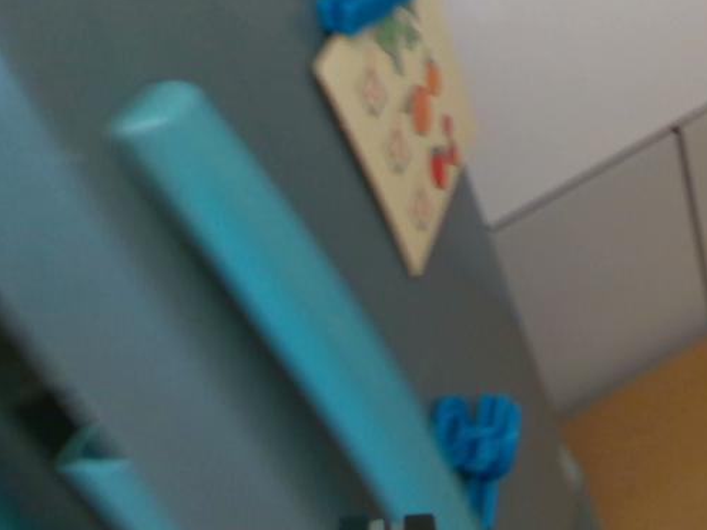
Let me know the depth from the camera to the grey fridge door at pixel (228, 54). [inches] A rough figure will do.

8 inches

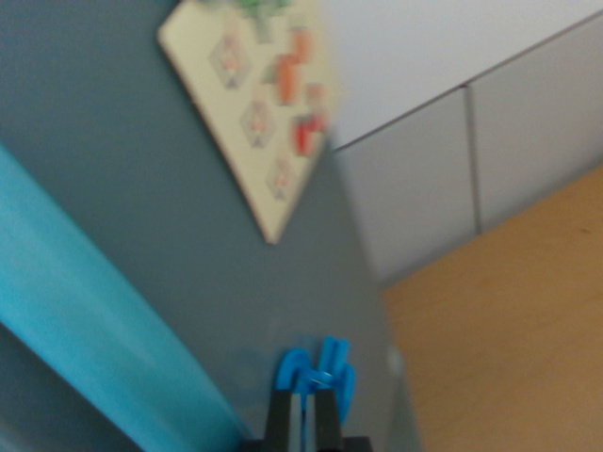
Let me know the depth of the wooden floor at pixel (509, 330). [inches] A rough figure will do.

20 inches

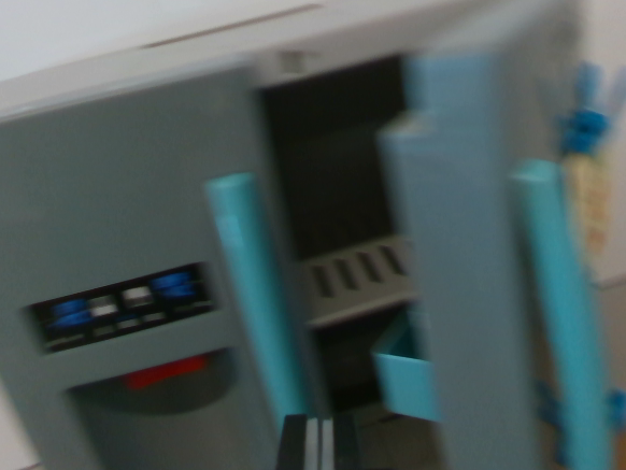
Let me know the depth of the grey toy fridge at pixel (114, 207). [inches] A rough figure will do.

11 inches

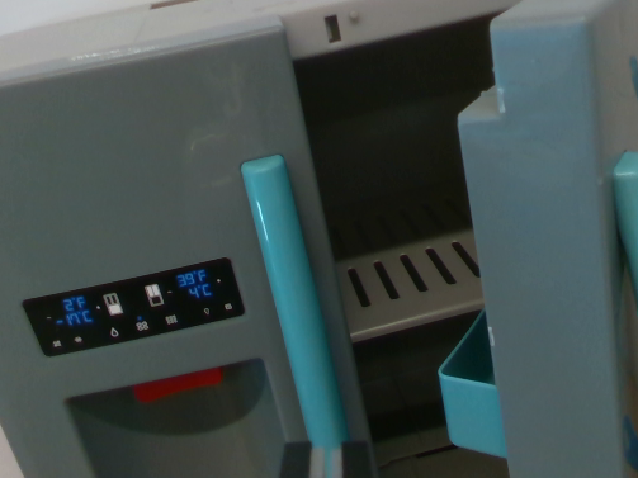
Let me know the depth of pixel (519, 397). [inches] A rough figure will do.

11 inches

